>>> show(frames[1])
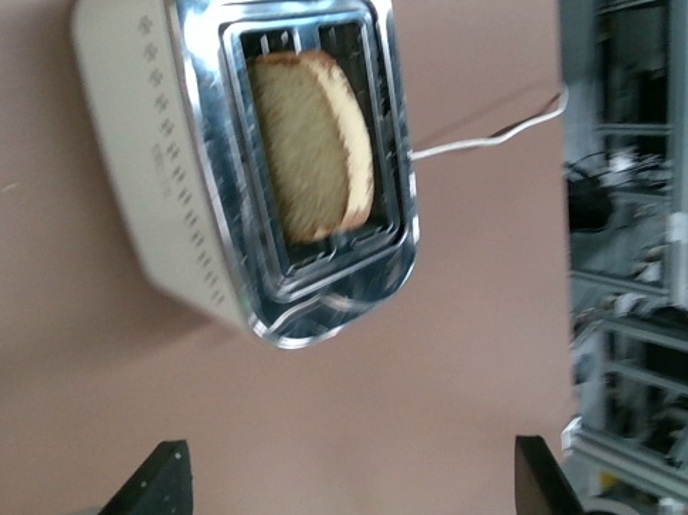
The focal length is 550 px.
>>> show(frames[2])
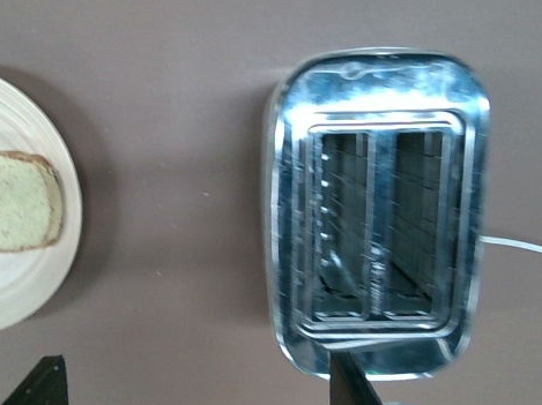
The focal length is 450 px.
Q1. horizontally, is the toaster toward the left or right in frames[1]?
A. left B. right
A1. A

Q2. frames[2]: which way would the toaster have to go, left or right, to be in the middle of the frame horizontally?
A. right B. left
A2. B

